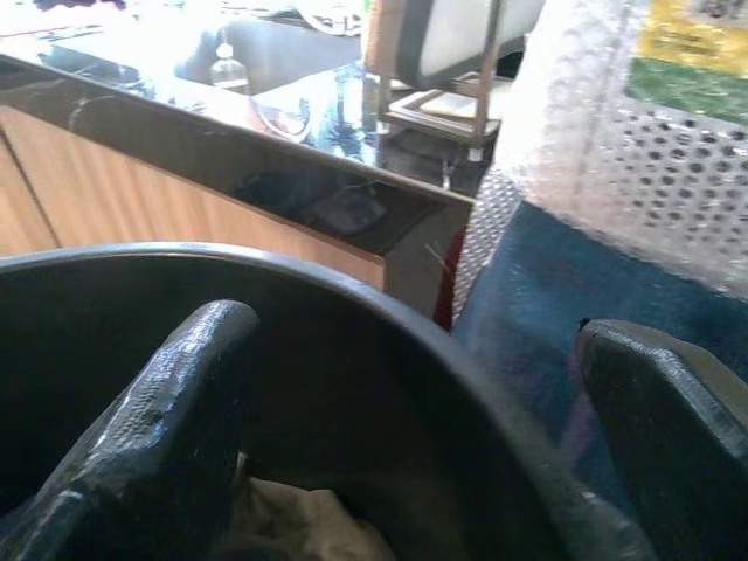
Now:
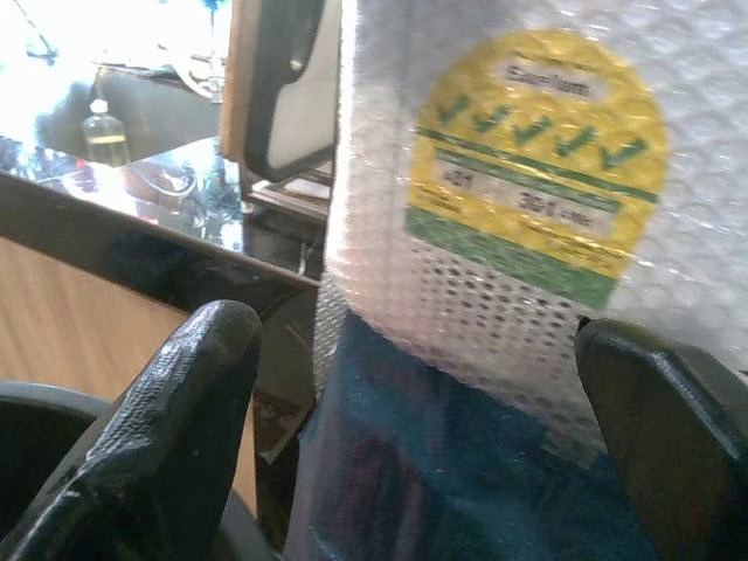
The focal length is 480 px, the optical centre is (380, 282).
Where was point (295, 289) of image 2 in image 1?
[439, 204]
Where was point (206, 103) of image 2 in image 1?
[325, 37]
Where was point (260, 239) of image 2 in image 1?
[396, 159]
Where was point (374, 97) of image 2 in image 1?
out of view
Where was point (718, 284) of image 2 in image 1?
out of view
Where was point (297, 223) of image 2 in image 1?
[435, 142]
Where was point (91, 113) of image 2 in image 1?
[218, 58]
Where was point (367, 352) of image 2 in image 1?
[539, 252]
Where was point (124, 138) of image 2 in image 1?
[246, 81]
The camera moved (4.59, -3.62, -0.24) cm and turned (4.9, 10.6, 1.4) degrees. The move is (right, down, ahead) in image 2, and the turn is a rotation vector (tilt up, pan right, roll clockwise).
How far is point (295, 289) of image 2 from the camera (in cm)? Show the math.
Same point in image 1: (439, 204)
Lens distortion: small
With the camera's turn undone = (439, 204) rotated by (-4.9, -10.6, -1.4) degrees = (348, 246)
Parallax in x = 348 − 295 = 53 px
Pixels from centre = 348 − 380 = -32 px
Depth = (focal length × move right − pixels from centre × move ahead) / parallax = (480 × 4.59 − (-32) × (-0.24)) / 53 = (2203.2 − 7.68) / 53 = 2195.52 / 53 = 41.4 cm
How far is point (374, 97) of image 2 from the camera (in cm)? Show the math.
Same point in image 1: out of view, so can't triangulate
Depth ≈ 17.7 cm
